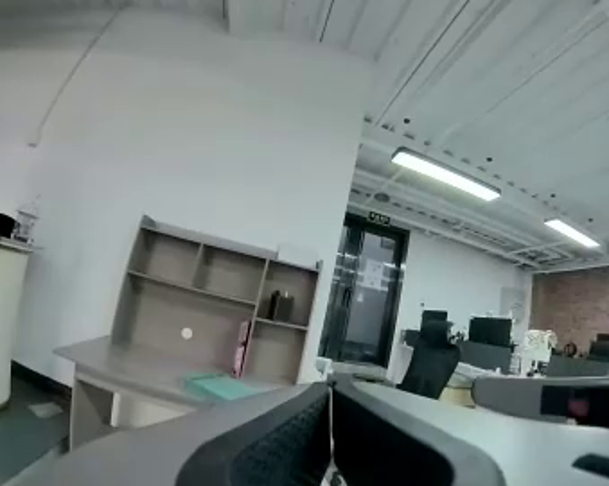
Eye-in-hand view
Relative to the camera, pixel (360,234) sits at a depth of 4309 millimeters.
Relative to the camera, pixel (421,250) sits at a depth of 4284 millimeters.
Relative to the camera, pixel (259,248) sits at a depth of 1320 millimeters.
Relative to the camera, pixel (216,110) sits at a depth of 1468 millimeters.
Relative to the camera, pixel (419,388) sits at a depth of 1580 millimeters.
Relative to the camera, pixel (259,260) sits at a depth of 1352 millimeters.
